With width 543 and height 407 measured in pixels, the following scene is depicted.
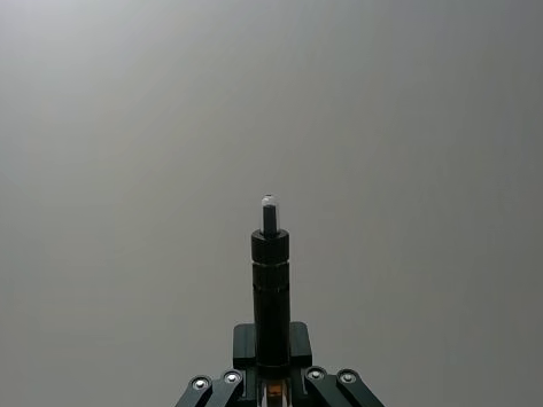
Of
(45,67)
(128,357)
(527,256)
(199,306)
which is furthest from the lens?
(45,67)

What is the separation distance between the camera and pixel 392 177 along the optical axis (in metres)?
0.364

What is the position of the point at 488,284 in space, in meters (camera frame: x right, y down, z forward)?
(0.160, 0.060, 0.338)

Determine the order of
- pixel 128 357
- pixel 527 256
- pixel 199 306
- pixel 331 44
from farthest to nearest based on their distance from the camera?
pixel 128 357, pixel 199 306, pixel 331 44, pixel 527 256

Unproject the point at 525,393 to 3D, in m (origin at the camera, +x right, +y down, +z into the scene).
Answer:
(0.184, 0.138, 0.331)

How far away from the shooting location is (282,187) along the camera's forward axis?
0.403 metres

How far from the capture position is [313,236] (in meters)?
0.392

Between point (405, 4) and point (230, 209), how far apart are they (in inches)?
9.08

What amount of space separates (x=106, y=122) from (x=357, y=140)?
29.6 centimetres

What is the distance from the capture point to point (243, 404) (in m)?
0.142

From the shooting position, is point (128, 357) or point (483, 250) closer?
point (483, 250)

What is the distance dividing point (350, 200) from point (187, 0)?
0.259m

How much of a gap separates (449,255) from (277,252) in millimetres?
250

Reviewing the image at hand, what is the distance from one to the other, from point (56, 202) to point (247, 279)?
0.292 m

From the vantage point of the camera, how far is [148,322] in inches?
19.43

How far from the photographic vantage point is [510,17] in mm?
319

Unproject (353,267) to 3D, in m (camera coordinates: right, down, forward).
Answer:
(0.067, 0.053, 0.377)

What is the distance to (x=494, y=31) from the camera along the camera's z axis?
0.325 metres

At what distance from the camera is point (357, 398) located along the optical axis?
13.3cm

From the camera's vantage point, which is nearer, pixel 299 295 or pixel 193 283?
pixel 299 295

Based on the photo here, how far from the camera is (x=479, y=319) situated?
0.341m

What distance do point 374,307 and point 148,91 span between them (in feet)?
1.034

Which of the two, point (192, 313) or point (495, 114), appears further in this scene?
point (192, 313)
